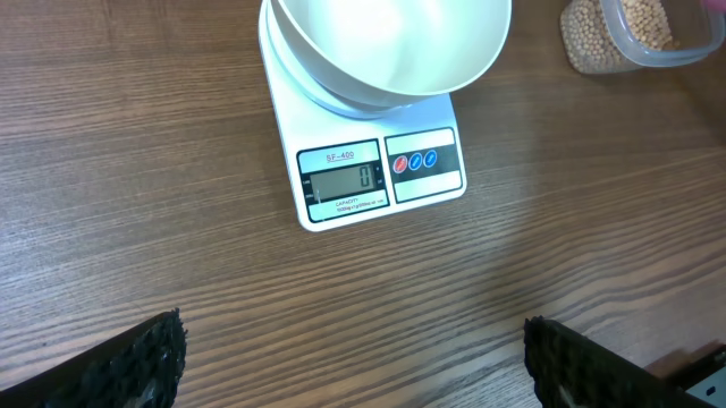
how far away is the scale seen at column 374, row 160 from the camera in this shot
Roughly is fine.
It's roughly 29 cm from the lens.
